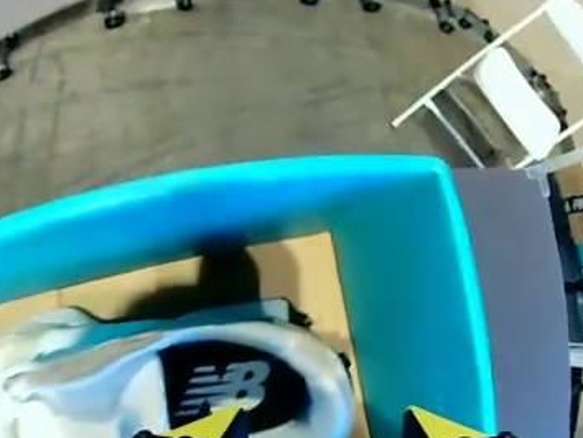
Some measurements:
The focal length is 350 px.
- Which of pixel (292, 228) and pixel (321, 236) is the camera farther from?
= pixel (321, 236)
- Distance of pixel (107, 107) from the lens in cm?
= 103.2
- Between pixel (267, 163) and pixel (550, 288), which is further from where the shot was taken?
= pixel (550, 288)
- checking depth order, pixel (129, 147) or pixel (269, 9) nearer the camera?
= pixel (129, 147)
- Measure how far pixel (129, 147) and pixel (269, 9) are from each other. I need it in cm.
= 83.0
